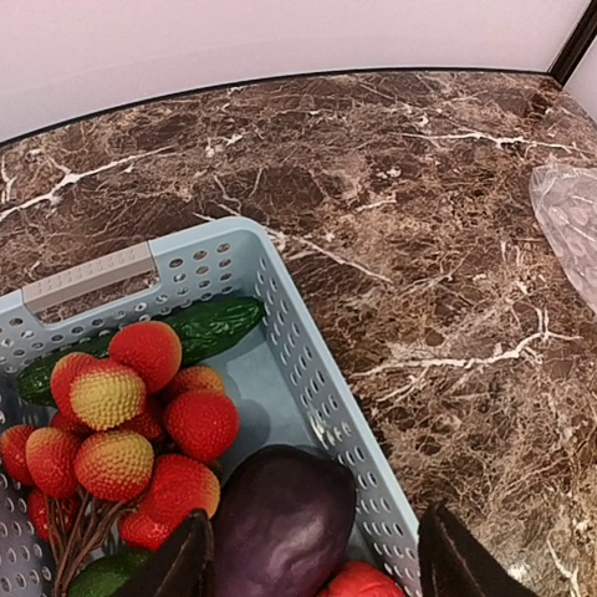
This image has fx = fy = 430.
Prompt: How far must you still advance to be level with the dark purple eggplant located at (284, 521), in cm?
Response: The remaining forward travel before the fingers are even with the dark purple eggplant located at (284, 521) is 6.2 cm.

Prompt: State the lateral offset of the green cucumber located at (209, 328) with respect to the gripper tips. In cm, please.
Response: Relative to the jaws, the side-to-side position of the green cucumber located at (209, 328) is 6.2 cm left.

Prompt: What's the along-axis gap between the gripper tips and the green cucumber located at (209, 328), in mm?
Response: Looking down the gripper's axis, the fingertips are behind the green cucumber located at (209, 328) by 161 mm.

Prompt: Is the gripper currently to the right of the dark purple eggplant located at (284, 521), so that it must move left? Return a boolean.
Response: True

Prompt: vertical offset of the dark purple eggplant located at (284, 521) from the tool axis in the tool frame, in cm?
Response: For the arm to point straight at the dark purple eggplant located at (284, 521), its up/down shift in gripper coordinates is 8.3 cm down.

